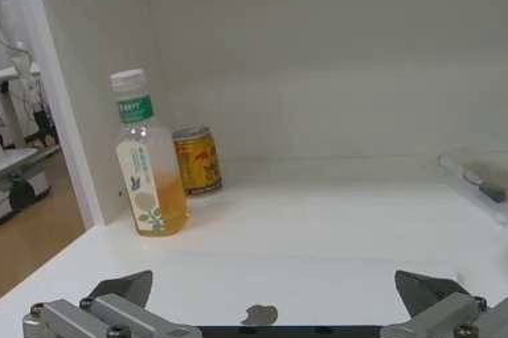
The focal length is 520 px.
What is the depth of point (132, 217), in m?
0.717
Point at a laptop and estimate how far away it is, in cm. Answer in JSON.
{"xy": [259, 314], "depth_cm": 43.8}
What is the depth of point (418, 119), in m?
0.740
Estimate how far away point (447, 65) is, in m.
0.702
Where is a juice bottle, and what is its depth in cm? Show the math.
Position in the image: (147, 174)
Opposite edges: (126, 70), (165, 234)
Span in pixels = √((165 − 126)² + (234 − 70)²) = 169 px
Physical span ≈ 20.3 cm
Distance = focal length × physical span / span in pixels = 520 × 20.3 / 169 = 62.5 cm
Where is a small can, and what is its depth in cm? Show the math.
Position in the image: (196, 161)
Opposite edges: (191, 128), (204, 191)
Span in pixels = √((204 − 191)² + (191 − 128)²) = 64 px
Physical span ≈ 9.2 cm
Distance = focal length × physical span / span in pixels = 520 × 9.2 / 64 = 74.8 cm
